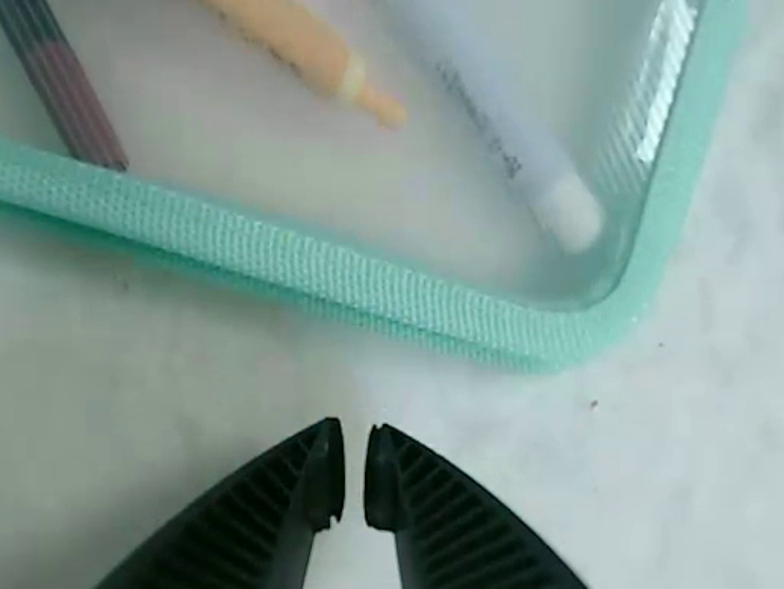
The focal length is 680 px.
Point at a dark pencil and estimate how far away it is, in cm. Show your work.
Pixel: (55, 71)
Endpoints: (39, 94), (83, 70)
Apparent span = √((83 − 39)² + (94 − 70)²) = 50 px
Physical span ≈ 1.1 cm
Depth = focal length × physical span / apparent span = 680 × 1.1 / 50 = 15.0 cm
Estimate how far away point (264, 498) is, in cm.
11.4
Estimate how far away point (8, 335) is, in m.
0.15
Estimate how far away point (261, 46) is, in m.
0.16
